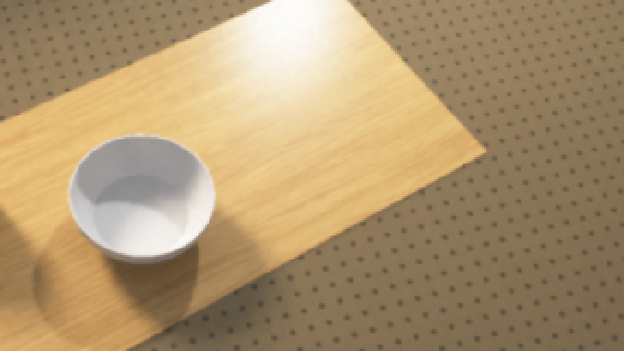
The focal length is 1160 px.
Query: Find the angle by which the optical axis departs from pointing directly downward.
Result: 36°.
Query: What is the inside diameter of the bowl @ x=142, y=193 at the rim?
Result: 11.9 cm.
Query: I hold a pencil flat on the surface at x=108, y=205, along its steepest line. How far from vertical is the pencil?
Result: 90°.
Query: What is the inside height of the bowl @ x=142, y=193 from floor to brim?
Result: 3.3 cm.
